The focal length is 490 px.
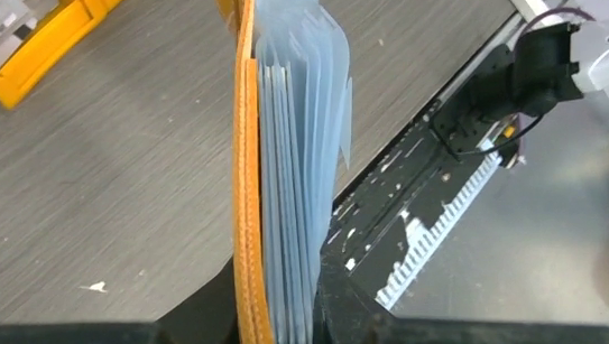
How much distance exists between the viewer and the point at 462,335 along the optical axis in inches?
1.31

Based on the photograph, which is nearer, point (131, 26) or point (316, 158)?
point (316, 158)

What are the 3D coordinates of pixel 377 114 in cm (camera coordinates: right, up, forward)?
(8.6, 6.8, 58.2)

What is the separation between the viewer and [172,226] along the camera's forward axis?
447mm

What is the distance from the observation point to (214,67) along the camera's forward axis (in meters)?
0.493

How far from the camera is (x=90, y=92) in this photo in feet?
1.416

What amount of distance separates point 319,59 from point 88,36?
0.413m

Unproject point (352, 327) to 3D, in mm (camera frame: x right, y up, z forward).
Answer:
(8, -25, 78)

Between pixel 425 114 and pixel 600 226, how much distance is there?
36.8 centimetres

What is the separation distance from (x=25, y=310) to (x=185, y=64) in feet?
0.865

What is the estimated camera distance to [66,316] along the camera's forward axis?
39.3 centimetres

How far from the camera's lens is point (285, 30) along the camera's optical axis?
0.312 feet

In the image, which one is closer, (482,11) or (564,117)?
(482,11)

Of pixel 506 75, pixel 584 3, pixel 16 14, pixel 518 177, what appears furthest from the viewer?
pixel 584 3

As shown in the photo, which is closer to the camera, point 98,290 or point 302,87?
point 302,87

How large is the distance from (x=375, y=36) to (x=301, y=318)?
567 mm

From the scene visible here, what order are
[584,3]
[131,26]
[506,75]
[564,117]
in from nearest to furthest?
[131,26]
[506,75]
[564,117]
[584,3]

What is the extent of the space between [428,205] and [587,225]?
0.314 m

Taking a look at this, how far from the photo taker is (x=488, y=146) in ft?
2.170

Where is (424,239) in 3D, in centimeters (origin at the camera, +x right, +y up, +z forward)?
(14.4, -8.1, 58.4)

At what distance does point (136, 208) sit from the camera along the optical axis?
0.434 meters

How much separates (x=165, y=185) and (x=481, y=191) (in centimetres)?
41.2

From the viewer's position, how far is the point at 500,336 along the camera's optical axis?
3.3cm
